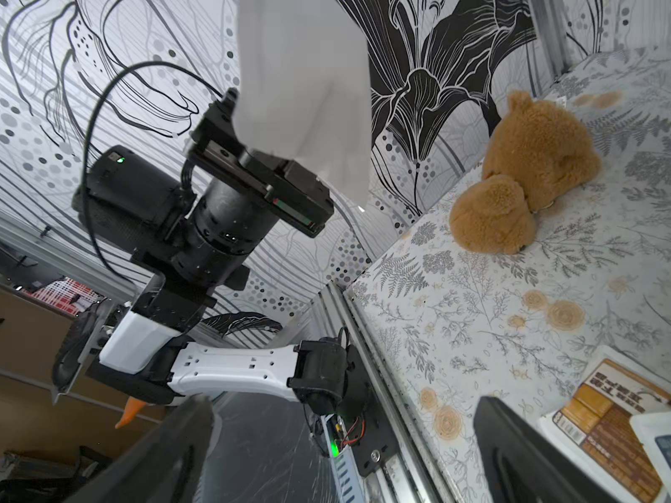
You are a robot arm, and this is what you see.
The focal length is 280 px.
the surface at (590, 205) observed depth ... 41.5 centimeters.
sensor-to-surface at (371, 202) distance ... 69.6 centimeters.
the surface at (61, 219) distance to camera ... 53.8 centimeters.
lens-to-surface at (558, 278) distance ... 38.9 centimeters.
the surface at (572, 257) camera distance ... 39.1 centimeters.
the surface at (669, 440) distance from viewpoint ... 23.3 centimeters.
camera-to-surface at (611, 415) distance ... 26.5 centimeters.
real distance the surface at (572, 257) to the surface at (590, 205) ... 9.1 centimeters.
